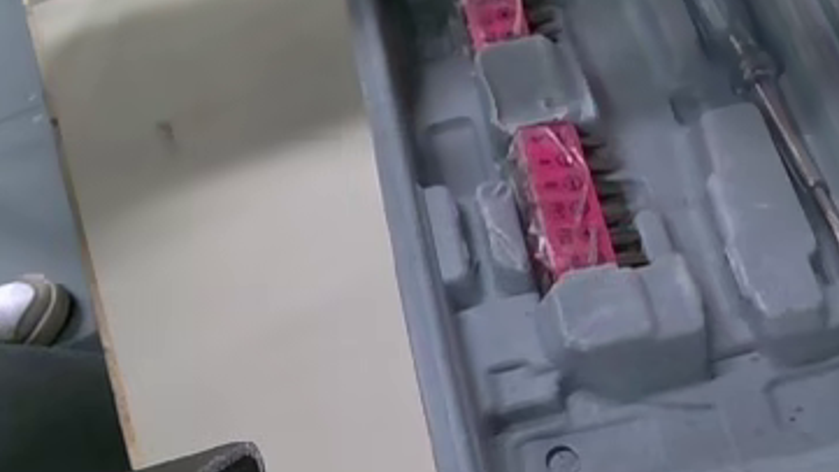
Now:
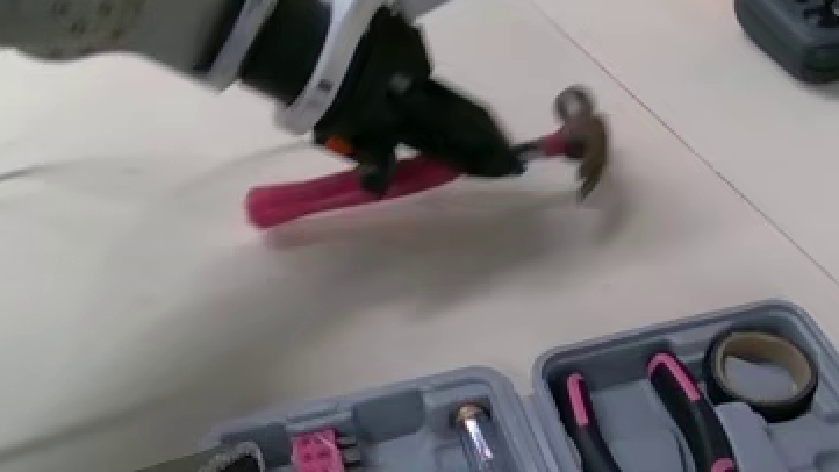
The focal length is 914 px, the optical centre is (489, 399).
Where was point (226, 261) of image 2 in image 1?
out of view
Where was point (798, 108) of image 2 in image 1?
out of view
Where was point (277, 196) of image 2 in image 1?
out of view
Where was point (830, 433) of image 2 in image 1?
out of view
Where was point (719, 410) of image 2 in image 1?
out of view
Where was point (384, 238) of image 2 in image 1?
out of view
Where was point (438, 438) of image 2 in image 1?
out of view
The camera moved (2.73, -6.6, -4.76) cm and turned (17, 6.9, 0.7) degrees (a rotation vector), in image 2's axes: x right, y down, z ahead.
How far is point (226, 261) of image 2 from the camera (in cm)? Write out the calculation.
Same point in image 1: out of view, so can't triangulate
Estimated depth ≈ 43.6 cm
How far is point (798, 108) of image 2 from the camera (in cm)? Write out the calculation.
Same point in image 1: out of view, so can't triangulate
Estimated depth ≈ 50.7 cm
